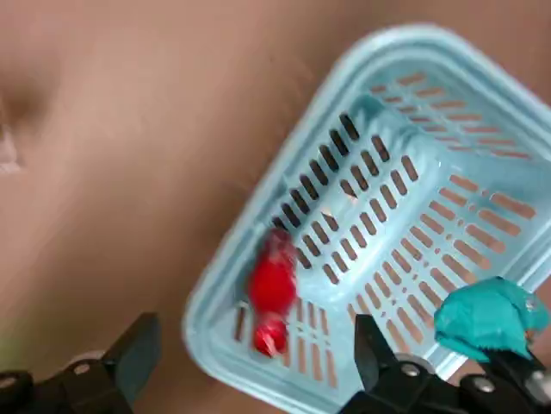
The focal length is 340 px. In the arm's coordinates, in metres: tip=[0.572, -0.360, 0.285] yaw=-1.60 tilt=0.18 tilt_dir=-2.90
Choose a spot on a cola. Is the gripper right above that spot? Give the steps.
Cola: pixel (273, 285)
Spot straight below the gripper: (261, 236)
Gap right in the picture ≈ 0.009 m
Gap up in the picture ≈ -0.070 m
Picture right, in the arm's axes = (cos(yaw), sin(yaw)) = (cos(-1.60), sin(-1.60)) = (-0.029, -1.000)
Picture up, in the arm's axes = (-sin(yaw), cos(yaw)) = (1.000, -0.029)
Move = gap right × picture right + gap up × picture up = 0.009 × (-0.029, -1.000) + (-0.070) × (1.000, -0.029) = (-0.070, -0.007) m
Target = tip + move = (0.572, -0.360) + (-0.070, -0.007) = (0.502, -0.367) m
Distance to move = √((-0.070)² + (-0.007)²) = 0.070 m
Lined up (within 0.02 m)? 0.070 ≥ 0.02, so no
